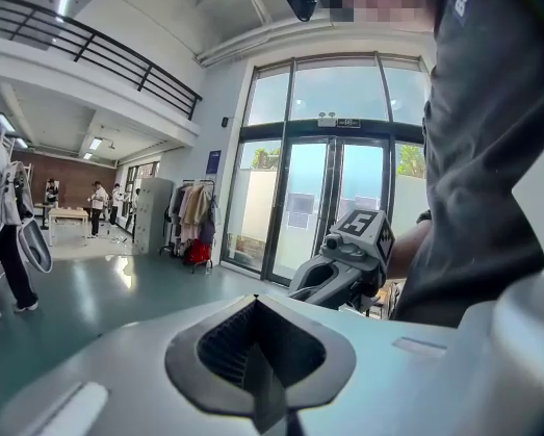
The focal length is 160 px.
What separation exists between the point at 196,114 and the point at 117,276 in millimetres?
3393

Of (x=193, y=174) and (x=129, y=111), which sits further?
(x=193, y=174)

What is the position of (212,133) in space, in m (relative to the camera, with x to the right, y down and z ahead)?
(-1.099, -1.614, 2.648)

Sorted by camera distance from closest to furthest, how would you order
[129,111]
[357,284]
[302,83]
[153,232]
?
[357,284], [129,111], [302,83], [153,232]

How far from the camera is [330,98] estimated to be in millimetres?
2126

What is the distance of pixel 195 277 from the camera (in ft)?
6.693

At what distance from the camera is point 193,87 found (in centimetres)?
263.8

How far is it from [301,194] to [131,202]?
17.999ft

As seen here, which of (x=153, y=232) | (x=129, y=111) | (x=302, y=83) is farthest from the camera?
(x=153, y=232)

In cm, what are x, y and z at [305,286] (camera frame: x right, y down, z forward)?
(5.2, 10.5, 22.9)

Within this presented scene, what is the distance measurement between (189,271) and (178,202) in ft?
3.782

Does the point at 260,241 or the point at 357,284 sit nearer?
the point at 357,284

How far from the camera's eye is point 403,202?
1787 millimetres

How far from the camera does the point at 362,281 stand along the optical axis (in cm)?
20.4

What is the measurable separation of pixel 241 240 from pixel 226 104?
2.617m

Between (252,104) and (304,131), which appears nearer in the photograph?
(304,131)

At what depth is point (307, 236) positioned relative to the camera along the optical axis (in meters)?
2.269

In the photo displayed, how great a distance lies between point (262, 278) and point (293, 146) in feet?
7.174

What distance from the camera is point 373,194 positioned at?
1949 millimetres

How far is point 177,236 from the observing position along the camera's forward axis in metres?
2.415

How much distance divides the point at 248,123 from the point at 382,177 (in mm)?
2426

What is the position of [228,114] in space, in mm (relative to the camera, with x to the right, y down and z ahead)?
(-772, -1913, 2529)

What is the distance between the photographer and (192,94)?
8.567 feet
